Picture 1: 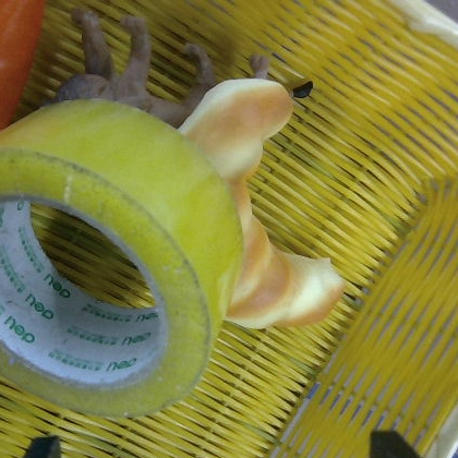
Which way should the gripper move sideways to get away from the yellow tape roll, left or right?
right
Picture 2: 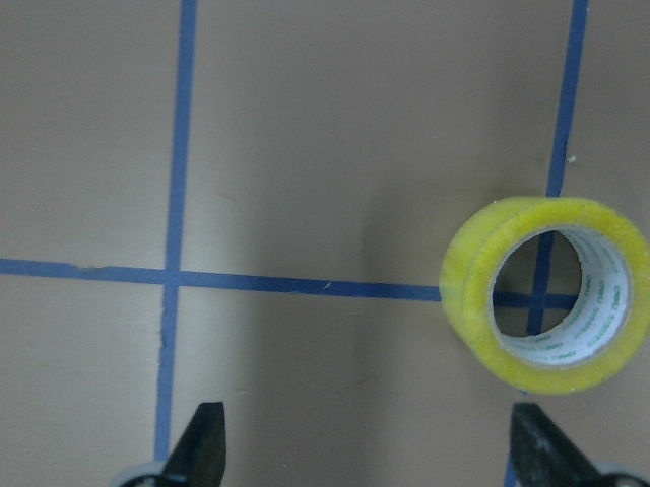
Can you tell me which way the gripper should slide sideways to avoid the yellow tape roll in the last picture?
left
